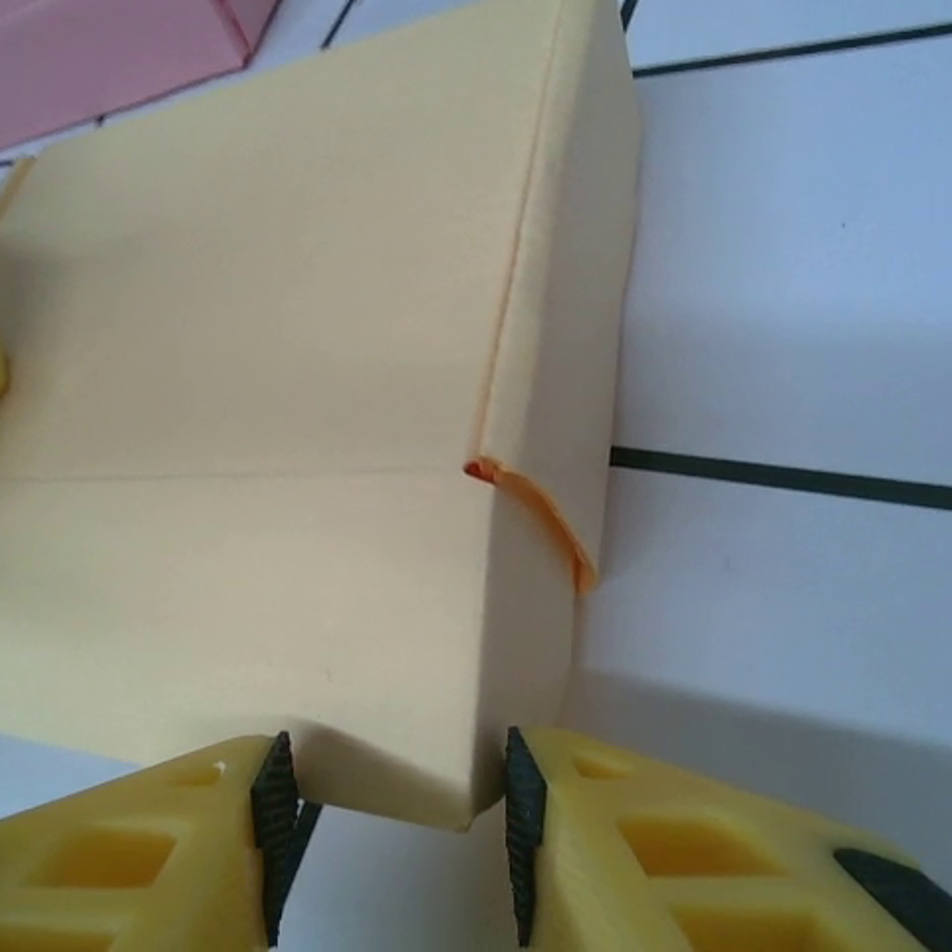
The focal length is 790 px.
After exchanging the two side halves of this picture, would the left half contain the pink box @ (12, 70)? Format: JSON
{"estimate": "no"}
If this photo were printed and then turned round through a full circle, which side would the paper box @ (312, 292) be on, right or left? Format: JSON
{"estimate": "left"}
